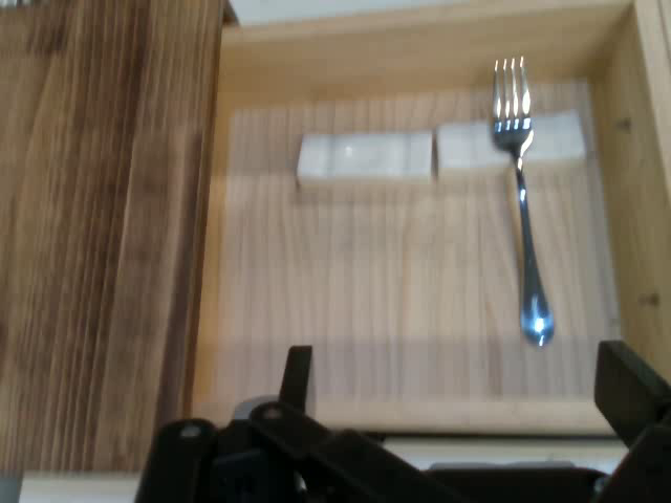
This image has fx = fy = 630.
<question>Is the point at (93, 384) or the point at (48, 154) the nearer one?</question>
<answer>the point at (93, 384)</answer>
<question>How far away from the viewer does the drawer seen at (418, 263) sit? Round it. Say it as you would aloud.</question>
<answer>forty-eight centimetres</answer>
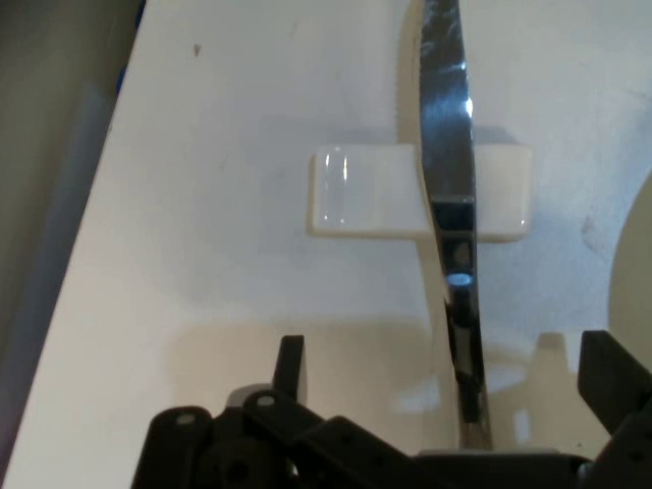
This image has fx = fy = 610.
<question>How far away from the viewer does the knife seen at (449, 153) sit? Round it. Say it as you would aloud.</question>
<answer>twenty-one centimetres</answer>
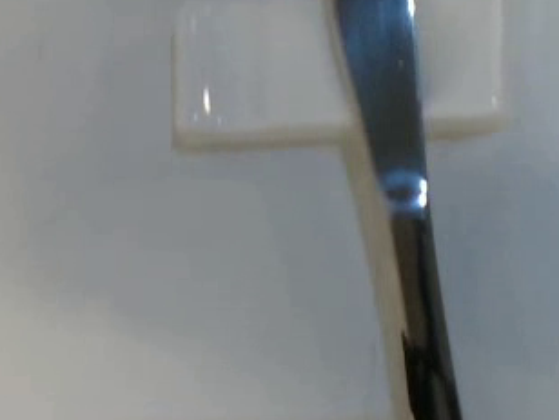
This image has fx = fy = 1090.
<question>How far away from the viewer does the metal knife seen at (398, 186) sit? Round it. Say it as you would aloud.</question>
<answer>twenty-five centimetres</answer>
